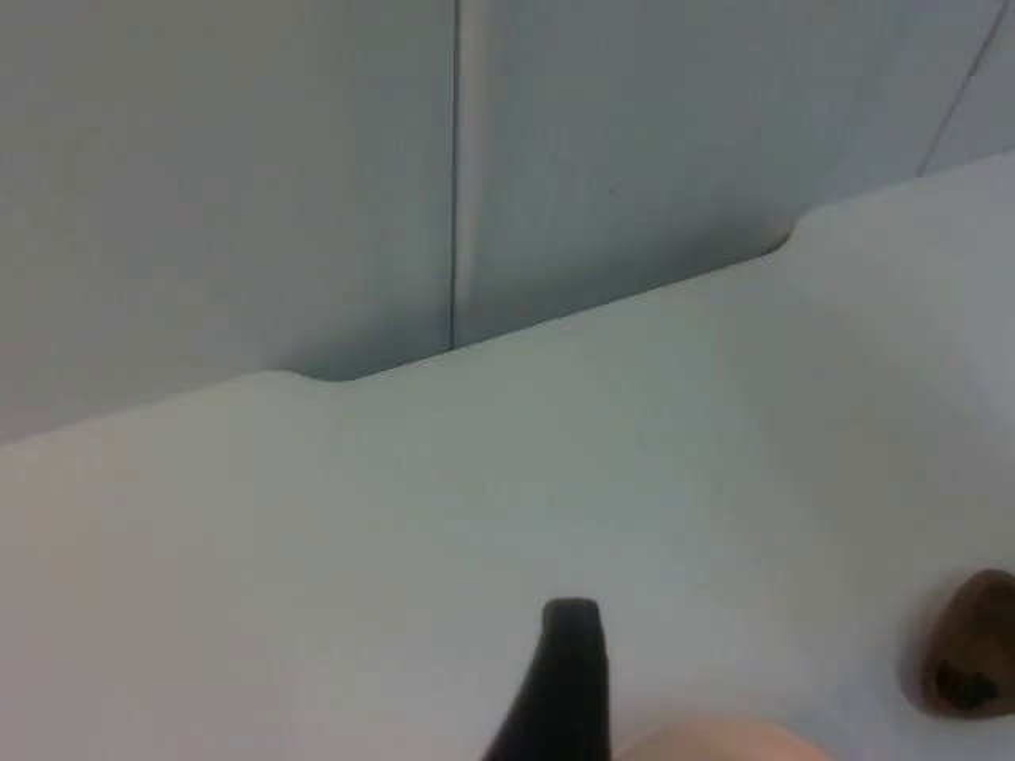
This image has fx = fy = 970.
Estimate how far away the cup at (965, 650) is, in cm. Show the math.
True size: about 7.7 cm
Opposite edges: (965, 582), (965, 717)
Apparent size = 717 - 582 = 135 px
Depth = focal length * true size / apparent size = 970 * 7.7 / 135 = 55.3 cm
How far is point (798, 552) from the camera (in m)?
0.576
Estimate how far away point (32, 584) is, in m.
0.537
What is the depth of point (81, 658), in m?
0.515
